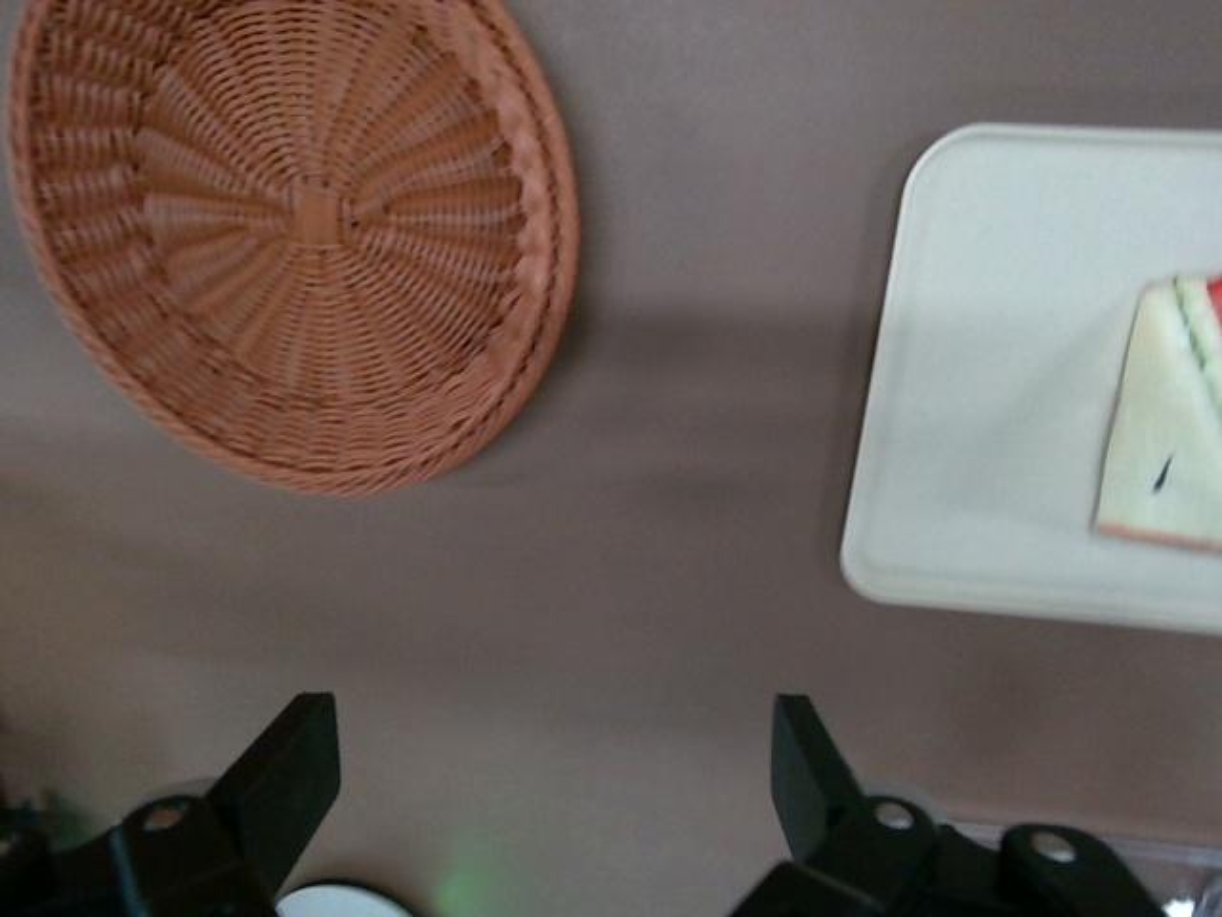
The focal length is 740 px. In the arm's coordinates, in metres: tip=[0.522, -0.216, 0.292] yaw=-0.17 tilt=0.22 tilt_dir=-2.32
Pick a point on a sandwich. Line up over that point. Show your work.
Sandwich: pixel (1161, 444)
Where the gripper would land: (651, 389)
Offset right in the image: about 0.281 m
Offset up in the image: about -0.024 m
Image right, in the arm's axes = (cos(yaw), sin(yaw)) = (cos(-0.17), sin(-0.17)) = (0.986, -0.169)
Image up, in the arm's axes = (-sin(yaw), cos(yaw)) = (0.169, 0.986)
Move = offset right * image right + offset up * image up = 0.281 * (0.986, -0.169) + (-0.024) * (0.169, 0.986) = (0.273, -0.071) m
New position = tip + move = (0.522, -0.216) + (0.273, -0.071) = (0.795, -0.287) m
Distance to move = sqrt(0.273^2 + (-0.071)^2) = 0.282 m
Already lined up (within 0.02 m)? 0.282 >= 0.02, so no
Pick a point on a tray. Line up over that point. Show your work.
Tray: pixel (974, 363)
Where the gripper would land: (651, 389)
Offset right in the image: about 0.177 m
Offset up in the image: about 0.018 m
Image right, in the arm's axes = (cos(yaw), sin(yaw)) = (cos(-0.17), sin(-0.17)) = (0.986, -0.169)
Image up, in the arm's axes = (-sin(yaw), cos(yaw)) = (0.169, 0.986)
Move = offset right * image right + offset up * image up = 0.177 * (0.986, -0.169) + 0.018 * (0.169, 0.986) = (0.178, -0.012) m
New position = tip + move = (0.522, -0.216) + (0.178, -0.012) = (0.700, -0.228) m
Distance to move = sqrt(0.178^2 + (-0.012)^2) = 0.178 m
Already lined up (within 0.02 m)? 0.178 >= 0.02, so no
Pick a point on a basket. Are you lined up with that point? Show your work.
Basket: pixel (287, 230)
Where the gripper would land: (651, 389)
Offset right in the image: about -0.200 m
Offset up in the image: about 0.091 m
Image right, in the arm's axes = (cos(yaw), sin(yaw)) = (cos(-0.17), sin(-0.17)) = (0.986, -0.169)
Image up, in the arm's axes = (-sin(yaw), cos(yaw)) = (0.169, 0.986)
Move = offset right * image right + offset up * image up = -0.200 * (0.986, -0.169) + 0.091 * (0.169, 0.986) = (-0.182, 0.124) m
New position = tip + move = (0.522, -0.216) + (-0.182, 0.124) = (0.340, -0.092) m
Distance to move = sqrt((-0.182)^2 + 0.124^2) = 0.220 m
Lined up (within 0.02 m)? 0.220 >= 0.02, so no
